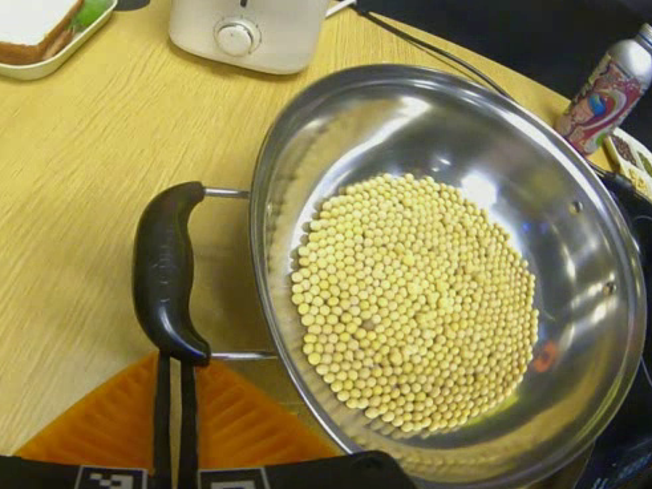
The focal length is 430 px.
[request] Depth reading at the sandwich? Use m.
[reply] 0.202
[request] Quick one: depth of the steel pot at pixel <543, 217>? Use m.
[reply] 0.302
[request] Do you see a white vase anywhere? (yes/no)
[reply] no
